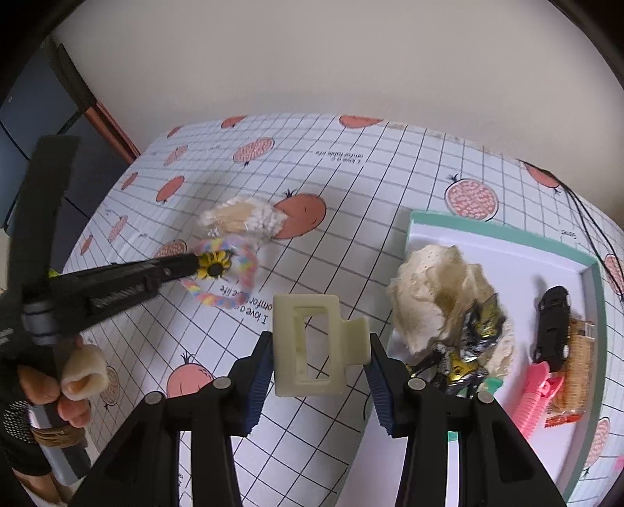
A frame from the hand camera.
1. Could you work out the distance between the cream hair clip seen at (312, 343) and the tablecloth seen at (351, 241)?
~90 mm
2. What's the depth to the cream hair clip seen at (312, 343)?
~171 mm
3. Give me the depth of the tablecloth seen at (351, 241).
~203 mm
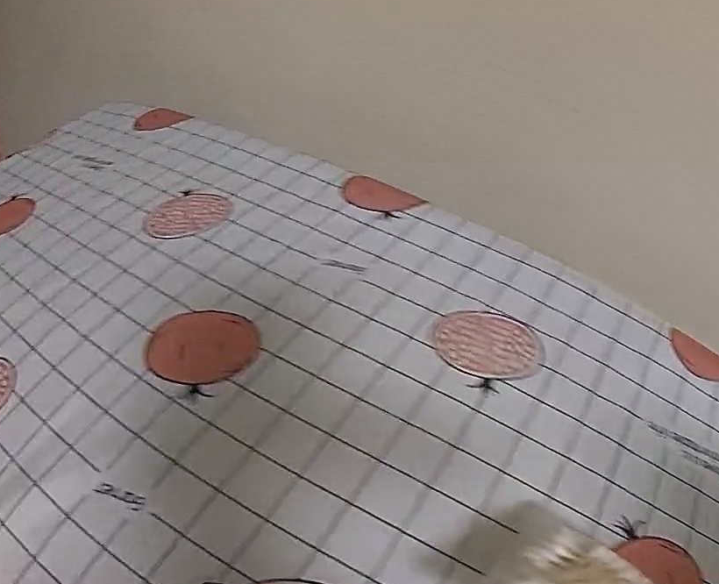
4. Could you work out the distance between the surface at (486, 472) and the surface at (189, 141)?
~390 mm
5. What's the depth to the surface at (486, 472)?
~238 mm
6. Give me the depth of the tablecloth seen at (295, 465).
~236 mm
